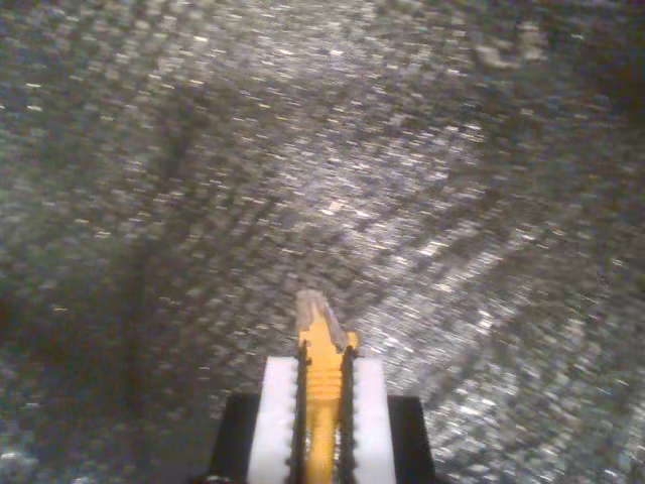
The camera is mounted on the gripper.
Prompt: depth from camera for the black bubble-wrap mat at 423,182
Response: 30.2 cm

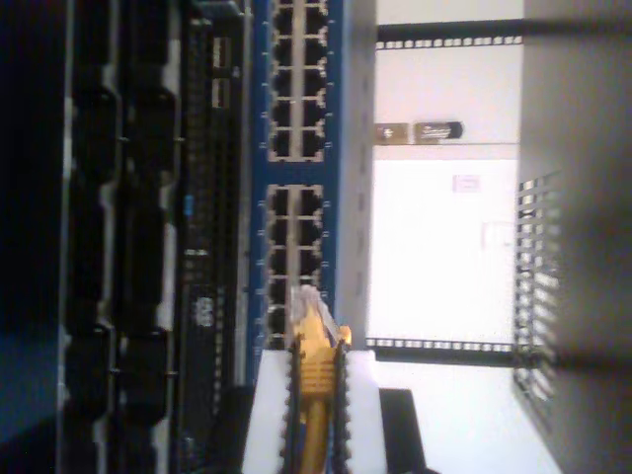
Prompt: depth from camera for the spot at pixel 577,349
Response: 43.3 cm

